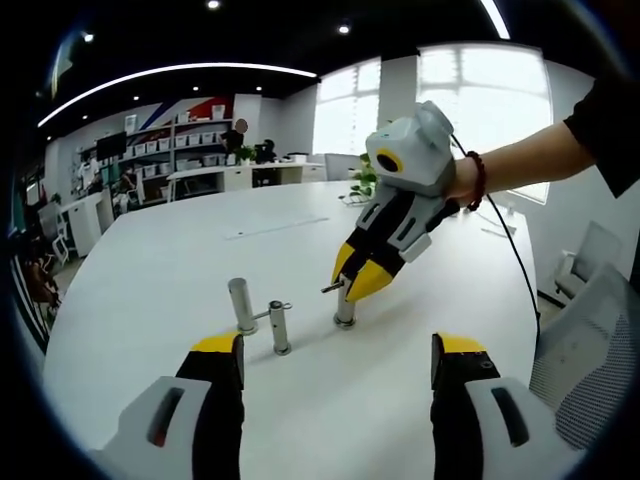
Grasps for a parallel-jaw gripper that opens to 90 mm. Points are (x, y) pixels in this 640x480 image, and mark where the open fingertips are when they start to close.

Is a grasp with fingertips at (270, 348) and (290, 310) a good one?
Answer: Yes

